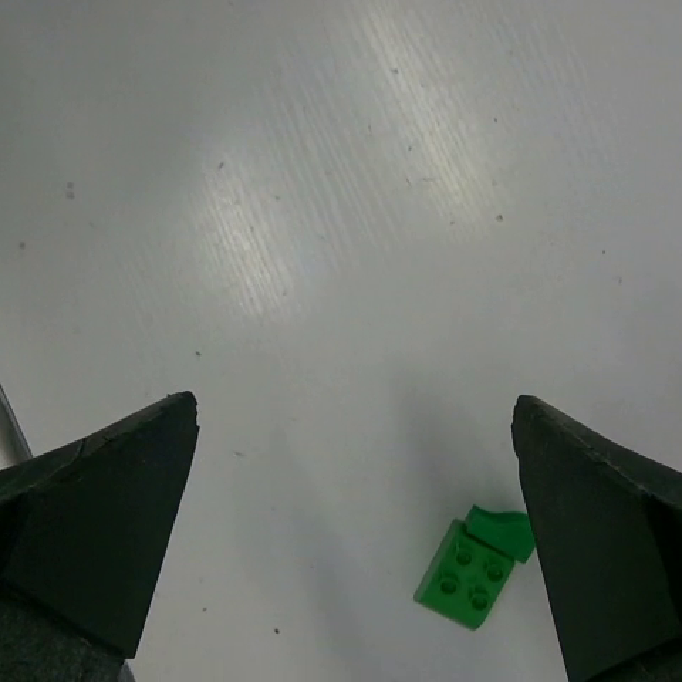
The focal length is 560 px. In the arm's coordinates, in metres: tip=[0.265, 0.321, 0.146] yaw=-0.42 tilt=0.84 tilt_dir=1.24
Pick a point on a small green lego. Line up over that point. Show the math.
Small green lego: at (476, 557)
Going straight down, the gripper lands at: (391, 365)
Gap right in the picture ≈ 0.041 m
Gap up in the picture ≈ -0.090 m
Picture right, in the arm's axes = (cos(yaw), sin(yaw)) = (cos(-0.42), sin(-0.42)) = (0.913, -0.408)
Picture up, in the arm's axes = (-sin(yaw), cos(yaw)) = (0.408, 0.913)
Move = gap right × picture right + gap up × picture up = 0.041 × (0.913, -0.408) + (-0.090) × (0.408, 0.913) = (0.001, -0.099) m
New position = tip + move = (0.265, 0.321) + (0.001, -0.099) = (0.266, 0.222) m
Length of the move = √(0.001² + (-0.099)²) = 0.099 m
Lined up to begin with (within 0.02 m)? 0.099 ≥ 0.02, so no
